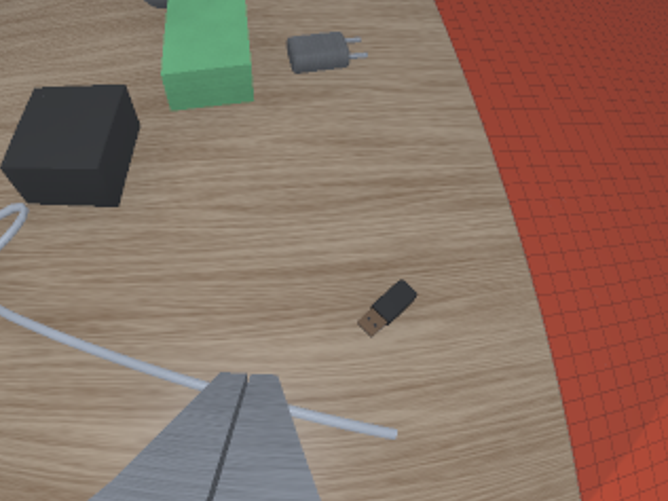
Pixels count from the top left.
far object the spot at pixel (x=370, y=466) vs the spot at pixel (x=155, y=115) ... the spot at pixel (x=155, y=115)
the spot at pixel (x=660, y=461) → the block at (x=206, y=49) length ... 133.0 cm
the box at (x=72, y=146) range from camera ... 26.8 cm
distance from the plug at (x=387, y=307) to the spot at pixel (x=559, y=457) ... 13.6 cm
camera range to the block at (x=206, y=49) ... 31.9 cm
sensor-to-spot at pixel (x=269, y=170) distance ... 32.3 cm
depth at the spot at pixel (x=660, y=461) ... 99.8 cm
